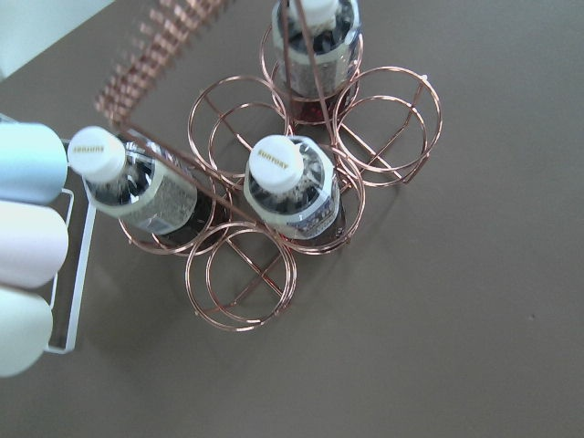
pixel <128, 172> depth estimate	290 mm.
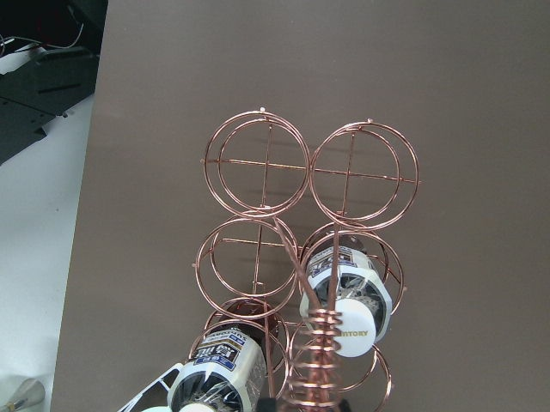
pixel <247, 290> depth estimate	477 mm.
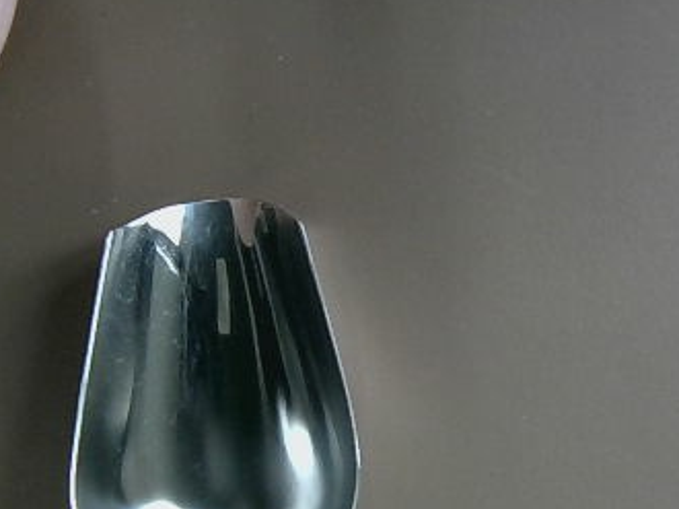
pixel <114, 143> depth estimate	373 mm.
